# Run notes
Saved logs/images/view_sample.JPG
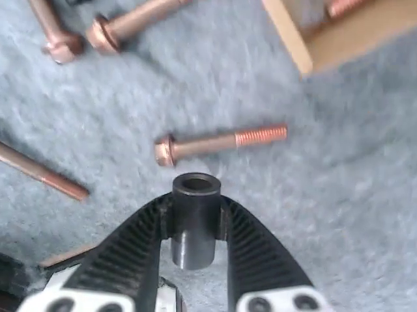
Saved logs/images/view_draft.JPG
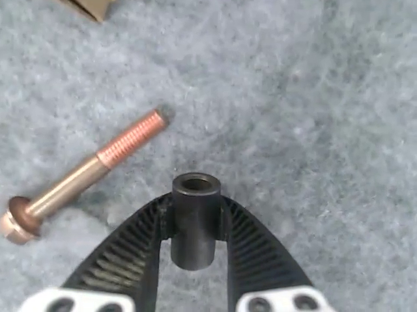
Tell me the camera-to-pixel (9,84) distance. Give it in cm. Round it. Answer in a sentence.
The distance between the lens and pixel (9,84) is 12 cm.
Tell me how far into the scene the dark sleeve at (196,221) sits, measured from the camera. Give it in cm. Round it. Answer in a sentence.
Measured from the camera, the dark sleeve at (196,221) is 11 cm away.
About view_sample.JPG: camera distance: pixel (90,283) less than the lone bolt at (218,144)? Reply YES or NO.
YES
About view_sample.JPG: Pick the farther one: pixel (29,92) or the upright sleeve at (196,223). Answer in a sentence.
Given pixel (29,92) and the upright sleeve at (196,223), the farther one from the lens is pixel (29,92).
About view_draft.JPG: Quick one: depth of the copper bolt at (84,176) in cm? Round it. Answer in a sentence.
From the lens, the copper bolt at (84,176) is about 12 cm away.
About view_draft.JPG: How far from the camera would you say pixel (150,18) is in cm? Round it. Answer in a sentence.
The camera sees pixel (150,18) at a depth of 12 cm.
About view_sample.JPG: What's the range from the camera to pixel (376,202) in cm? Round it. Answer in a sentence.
Pixel (376,202) has a depth from the camera of 18 cm.
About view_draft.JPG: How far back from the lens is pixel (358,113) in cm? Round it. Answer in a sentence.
Seen from the camera, pixel (358,113) lies at a depth of 13 cm.
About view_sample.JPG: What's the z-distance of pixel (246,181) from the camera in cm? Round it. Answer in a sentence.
Pixel (246,181) appears at a camera distance of 18 cm.
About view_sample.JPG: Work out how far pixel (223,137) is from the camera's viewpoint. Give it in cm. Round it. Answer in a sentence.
Pixel (223,137) appears at a camera distance of 17 cm.
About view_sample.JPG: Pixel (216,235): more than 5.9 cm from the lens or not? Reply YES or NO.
YES
